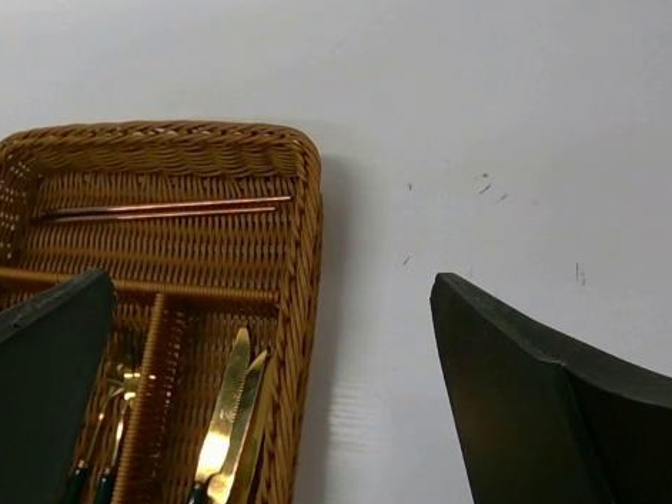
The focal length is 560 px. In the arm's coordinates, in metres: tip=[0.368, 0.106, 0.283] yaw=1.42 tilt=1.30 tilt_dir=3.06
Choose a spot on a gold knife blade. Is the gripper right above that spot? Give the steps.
Gold knife blade: at (216, 444)
Spot straight below the gripper: (385, 392)
Gap right in the image ~ -0.116 m
Gap up in the image ~ -0.033 m
Image right, in the arm's axes = (cos(yaw), sin(yaw)) = (cos(1.42), sin(1.42)) = (0.150, 0.989)
Image up, in the arm's axes = (-sin(yaw), cos(yaw)) = (-0.989, 0.150)
Move = gap right * image right + gap up * image up = -0.116 * (0.150, 0.989) + (-0.033) * (-0.989, 0.150) = (0.015, -0.120) m
New position = tip + move = (0.368, 0.106) + (0.015, -0.120) = (0.383, -0.014) m
Distance to move = sqrt(0.015**2 + (-0.120)**2) = 0.121 m
Lined up (within 0.02 m)? 0.121 >= 0.02, so no
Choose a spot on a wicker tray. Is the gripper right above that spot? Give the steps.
Wicker tray: at (231, 266)
Spot straight below the gripper: (385, 392)
Gap right in the image ~ -0.112 m
Gap up in the image ~ 0.095 m
Image right, in the arm's axes = (cos(yaw), sin(yaw)) = (cos(1.42), sin(1.42)) = (0.150, 0.989)
Image up, in the arm's axes = (-sin(yaw), cos(yaw)) = (-0.989, 0.150)
Move = gap right * image right + gap up * image up = -0.112 * (0.150, 0.989) + 0.095 * (-0.989, 0.150) = (-0.111, -0.097) m
New position = tip + move = (0.368, 0.106) + (-0.111, -0.097) = (0.257, 0.009) m
Distance to move = sqrt((-0.111)**2 + (-0.097)**2) = 0.147 m
Lined up (within 0.02 m)? 0.147 >= 0.02, so no
